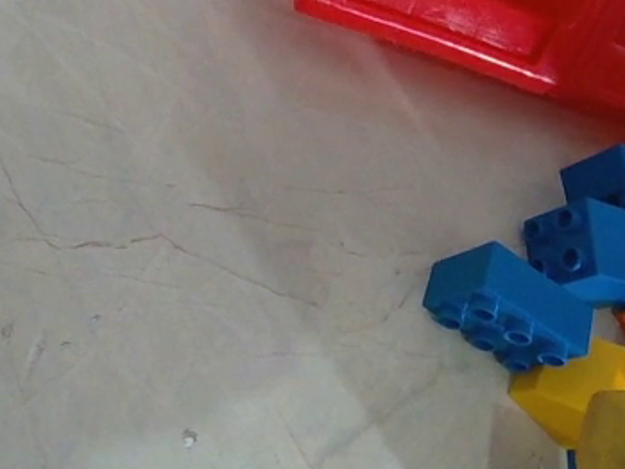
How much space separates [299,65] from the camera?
0.886ft

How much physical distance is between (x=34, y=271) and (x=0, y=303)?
13 mm

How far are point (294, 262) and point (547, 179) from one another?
14.2 cm

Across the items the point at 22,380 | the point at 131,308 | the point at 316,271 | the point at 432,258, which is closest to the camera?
the point at 22,380

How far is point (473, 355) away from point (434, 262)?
0.119 ft

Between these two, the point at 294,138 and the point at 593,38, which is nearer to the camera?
the point at 294,138

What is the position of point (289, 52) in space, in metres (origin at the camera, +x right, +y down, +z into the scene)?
(-0.009, -0.070, 0.269)

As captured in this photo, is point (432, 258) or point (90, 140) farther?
point (432, 258)

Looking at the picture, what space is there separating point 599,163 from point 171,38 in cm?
19.1

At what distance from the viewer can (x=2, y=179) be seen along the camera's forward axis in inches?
7.73

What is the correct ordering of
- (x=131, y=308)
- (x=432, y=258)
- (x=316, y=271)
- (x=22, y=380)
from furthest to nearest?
1. (x=432, y=258)
2. (x=316, y=271)
3. (x=131, y=308)
4. (x=22, y=380)

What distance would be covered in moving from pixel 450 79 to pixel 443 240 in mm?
77

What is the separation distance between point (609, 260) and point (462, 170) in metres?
0.063

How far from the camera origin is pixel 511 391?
0.276 meters

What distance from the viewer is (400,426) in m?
0.247

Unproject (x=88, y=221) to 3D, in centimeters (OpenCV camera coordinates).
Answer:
(-6.8, -0.4, 20.7)

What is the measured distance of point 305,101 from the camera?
26.6cm

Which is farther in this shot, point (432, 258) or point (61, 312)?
point (432, 258)

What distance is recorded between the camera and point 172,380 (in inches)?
8.21

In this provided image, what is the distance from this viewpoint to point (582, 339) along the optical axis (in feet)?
0.851

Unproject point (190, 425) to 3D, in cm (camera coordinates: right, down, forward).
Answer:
(-3.6, 5.5, 20.8)

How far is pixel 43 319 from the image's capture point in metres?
0.193

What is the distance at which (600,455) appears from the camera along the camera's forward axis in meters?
0.098
